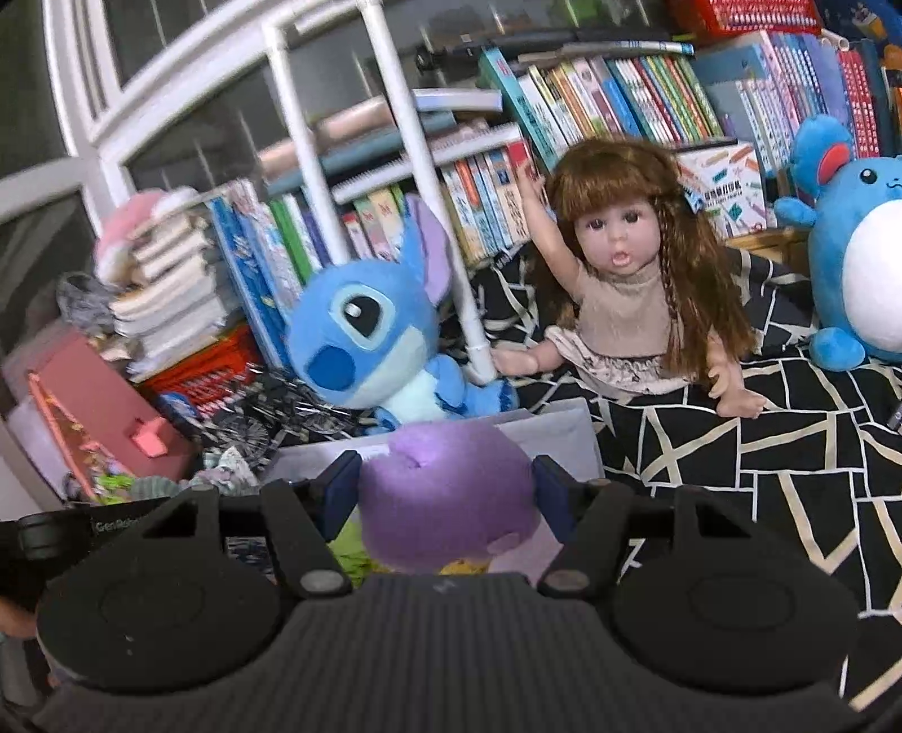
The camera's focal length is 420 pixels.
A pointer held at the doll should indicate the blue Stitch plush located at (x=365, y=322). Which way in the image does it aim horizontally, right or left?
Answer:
Left
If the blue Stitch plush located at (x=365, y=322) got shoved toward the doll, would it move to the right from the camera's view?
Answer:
Yes
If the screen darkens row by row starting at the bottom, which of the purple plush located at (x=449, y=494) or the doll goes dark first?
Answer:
The purple plush
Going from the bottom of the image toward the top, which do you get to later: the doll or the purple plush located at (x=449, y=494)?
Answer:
The doll
